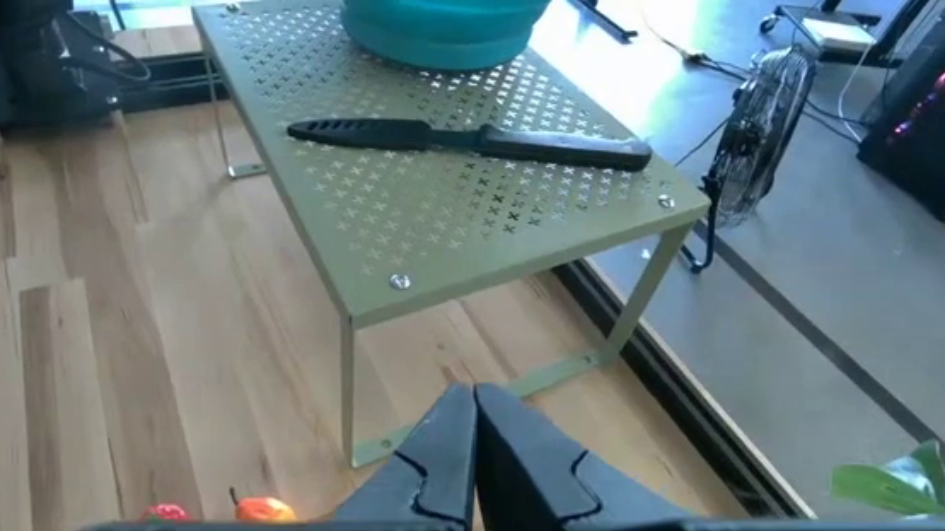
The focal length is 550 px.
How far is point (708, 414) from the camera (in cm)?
39.4
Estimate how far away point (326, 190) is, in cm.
29.6
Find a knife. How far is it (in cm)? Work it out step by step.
Position in the image: (562, 147)
Edge pixels: (291, 125), (651, 155)
Apparent size = √((651 − 291)² + (155 − 125)²) = 361 px
Real size ≈ 21.5 cm
Depth = focal length × real size ÷ apparent size = 550 × 21.5 ÷ 361 = 32.8 cm
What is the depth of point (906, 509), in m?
0.212
